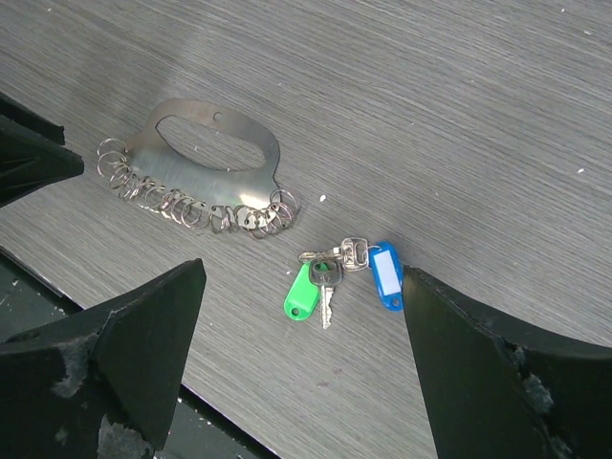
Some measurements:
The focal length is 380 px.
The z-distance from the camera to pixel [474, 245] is 26cm.
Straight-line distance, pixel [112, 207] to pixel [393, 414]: 28cm.
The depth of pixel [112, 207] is 32cm.
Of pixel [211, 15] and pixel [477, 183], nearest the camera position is pixel [477, 183].
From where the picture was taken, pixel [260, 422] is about 29cm away.
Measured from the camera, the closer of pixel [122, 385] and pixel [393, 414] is pixel [122, 385].
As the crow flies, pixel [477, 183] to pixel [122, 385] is 24cm.
